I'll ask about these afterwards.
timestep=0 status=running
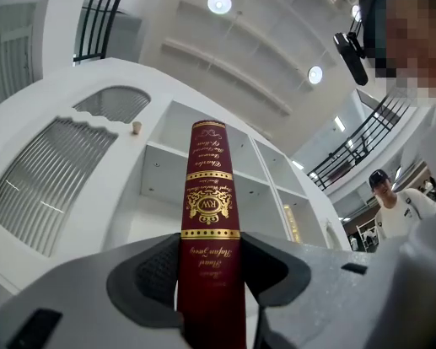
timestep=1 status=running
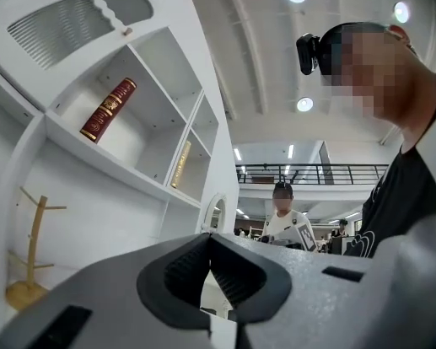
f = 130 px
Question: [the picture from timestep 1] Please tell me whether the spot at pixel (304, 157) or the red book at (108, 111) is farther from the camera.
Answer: the spot at pixel (304, 157)

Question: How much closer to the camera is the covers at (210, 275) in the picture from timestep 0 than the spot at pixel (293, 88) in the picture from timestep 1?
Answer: 12.7 feet

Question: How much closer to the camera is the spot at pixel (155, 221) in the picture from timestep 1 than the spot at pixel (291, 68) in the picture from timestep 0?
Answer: 9.1 feet

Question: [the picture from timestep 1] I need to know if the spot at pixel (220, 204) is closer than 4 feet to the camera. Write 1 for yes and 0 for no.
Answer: 0

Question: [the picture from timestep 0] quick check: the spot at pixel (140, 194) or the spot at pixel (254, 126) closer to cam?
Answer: the spot at pixel (140, 194)

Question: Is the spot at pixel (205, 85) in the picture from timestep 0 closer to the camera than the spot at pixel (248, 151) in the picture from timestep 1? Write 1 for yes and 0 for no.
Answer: 1

